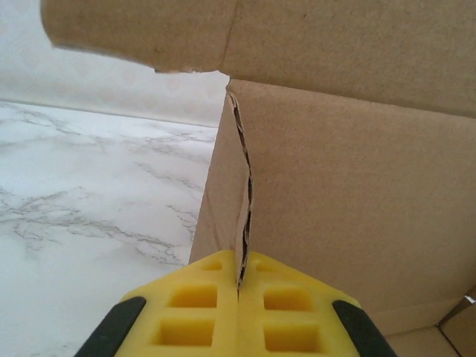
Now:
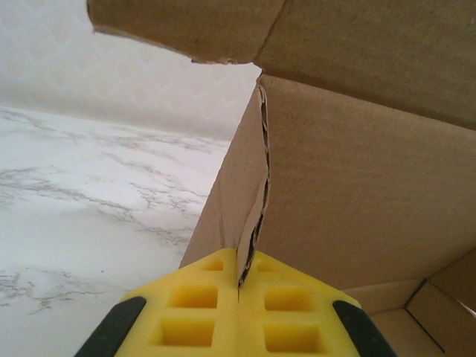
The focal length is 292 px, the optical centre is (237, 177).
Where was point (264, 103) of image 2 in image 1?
moved
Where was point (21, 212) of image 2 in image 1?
[51, 260]
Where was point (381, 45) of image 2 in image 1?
moved
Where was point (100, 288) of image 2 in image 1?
out of view
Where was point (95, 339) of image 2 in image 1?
on the gripper
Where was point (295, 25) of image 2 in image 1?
moved
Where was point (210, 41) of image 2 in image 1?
moved
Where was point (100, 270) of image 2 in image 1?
hidden
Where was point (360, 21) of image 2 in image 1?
moved
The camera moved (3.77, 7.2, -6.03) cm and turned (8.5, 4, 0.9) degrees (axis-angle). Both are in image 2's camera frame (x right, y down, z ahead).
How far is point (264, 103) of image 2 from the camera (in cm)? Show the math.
Same point in image 1: it moved, so can't triangulate
Depth ≈ 7.9 cm
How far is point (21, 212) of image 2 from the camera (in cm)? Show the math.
Same point in image 1: (51, 260)
Lens distortion: small
With the camera's turn undone = (51, 260) rotated by (-8.5, -4, -0.9) degrees = (11, 318)
Disparity in y = 318 − 212 = 106 px
Pixels from centre = 318 − 177 = 141 px
Depth = (focal length × move down − pixels from centre × move ahead) / disparity = (292 × 7.2 − 141 × (-6.03)) / 106 = (2102.4 − (-850.23)) / 106 = 2952.63 / 106 = 27.9 cm
